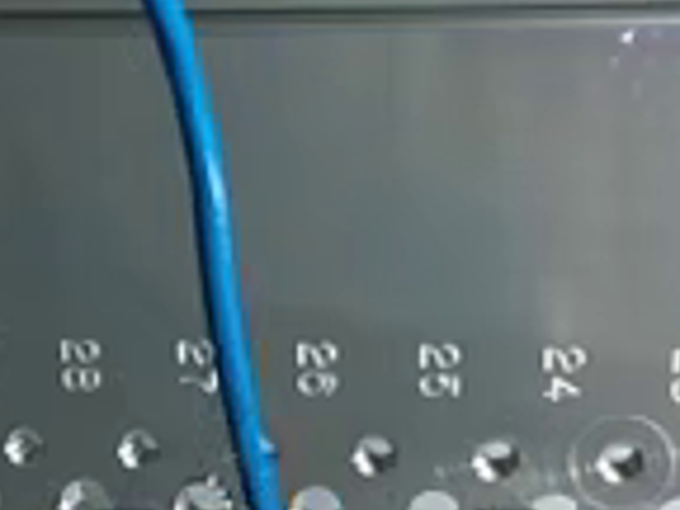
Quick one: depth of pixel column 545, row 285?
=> About 0.227 m from the camera.
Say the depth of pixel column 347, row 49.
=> About 0.224 m.
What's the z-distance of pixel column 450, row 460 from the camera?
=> Roughly 0.232 m.
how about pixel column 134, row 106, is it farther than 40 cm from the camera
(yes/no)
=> No.
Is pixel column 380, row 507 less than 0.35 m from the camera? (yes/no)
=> Yes.
